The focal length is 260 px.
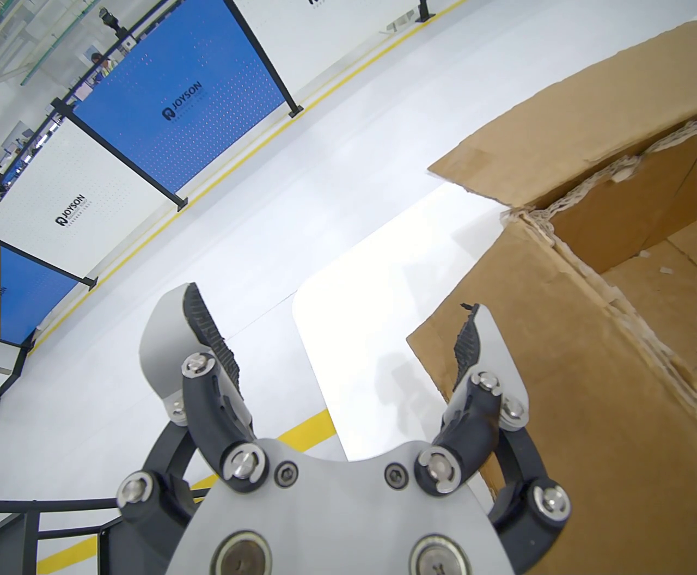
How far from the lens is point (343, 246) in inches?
53.91

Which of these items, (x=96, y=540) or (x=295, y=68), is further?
(x=295, y=68)

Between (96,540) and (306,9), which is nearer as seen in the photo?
(96,540)

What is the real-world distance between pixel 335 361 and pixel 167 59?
267.4cm

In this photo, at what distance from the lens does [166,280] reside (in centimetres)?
199.2

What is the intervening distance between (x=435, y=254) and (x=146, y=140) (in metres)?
2.75

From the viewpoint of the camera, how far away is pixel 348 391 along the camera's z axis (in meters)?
0.30

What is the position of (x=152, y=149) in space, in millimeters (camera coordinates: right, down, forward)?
(-1583, -1229, 2138)

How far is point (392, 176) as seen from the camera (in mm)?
1426

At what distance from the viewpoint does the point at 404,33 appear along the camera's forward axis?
7.195 feet

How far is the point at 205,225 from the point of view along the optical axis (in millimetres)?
2112

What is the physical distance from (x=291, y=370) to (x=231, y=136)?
2.20m

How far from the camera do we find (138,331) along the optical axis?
1.85 meters

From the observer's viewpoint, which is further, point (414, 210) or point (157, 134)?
point (157, 134)

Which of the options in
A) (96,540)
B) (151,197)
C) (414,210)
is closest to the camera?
(414,210)

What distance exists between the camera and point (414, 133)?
1510mm

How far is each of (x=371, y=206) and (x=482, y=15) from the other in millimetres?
1981

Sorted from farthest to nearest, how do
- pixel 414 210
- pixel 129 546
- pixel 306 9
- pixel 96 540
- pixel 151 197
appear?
1. pixel 151 197
2. pixel 306 9
3. pixel 96 540
4. pixel 129 546
5. pixel 414 210

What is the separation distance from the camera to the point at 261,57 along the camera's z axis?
2.00 meters

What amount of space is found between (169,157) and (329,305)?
2667 mm

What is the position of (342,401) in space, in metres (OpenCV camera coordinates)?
(0.005, 0.123, 0.295)

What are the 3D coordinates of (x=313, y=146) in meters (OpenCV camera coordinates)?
(-0.178, -1.095, 1.922)

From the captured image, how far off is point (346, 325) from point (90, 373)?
8.359 ft
